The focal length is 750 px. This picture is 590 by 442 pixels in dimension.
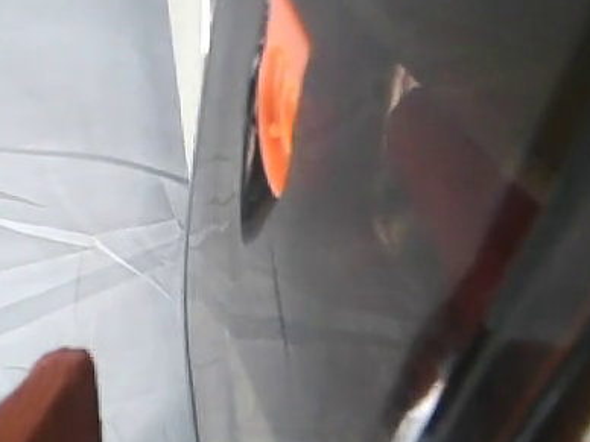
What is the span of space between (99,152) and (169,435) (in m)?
0.253

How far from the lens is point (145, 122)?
555mm

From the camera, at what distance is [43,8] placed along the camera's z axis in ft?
1.657

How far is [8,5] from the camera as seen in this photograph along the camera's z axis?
0.496m

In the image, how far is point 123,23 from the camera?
1.733ft

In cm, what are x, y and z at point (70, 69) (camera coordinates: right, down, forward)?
(-16.0, -10.8, 52.4)

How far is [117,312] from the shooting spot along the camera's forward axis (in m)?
0.591

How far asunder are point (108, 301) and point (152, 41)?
20.5 cm

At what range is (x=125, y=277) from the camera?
0.586 m

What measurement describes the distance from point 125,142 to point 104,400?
8.45 inches

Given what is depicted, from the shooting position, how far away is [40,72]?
51.7 centimetres

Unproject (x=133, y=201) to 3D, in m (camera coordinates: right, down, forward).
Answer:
(-0.125, -0.015, 0.570)

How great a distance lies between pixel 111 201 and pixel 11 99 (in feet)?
0.341

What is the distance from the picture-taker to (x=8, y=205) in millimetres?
537

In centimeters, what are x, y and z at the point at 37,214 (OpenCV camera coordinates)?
(-19.1, -0.4, 54.6)

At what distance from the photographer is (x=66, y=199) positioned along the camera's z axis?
0.551 meters

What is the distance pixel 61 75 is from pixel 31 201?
0.313 feet
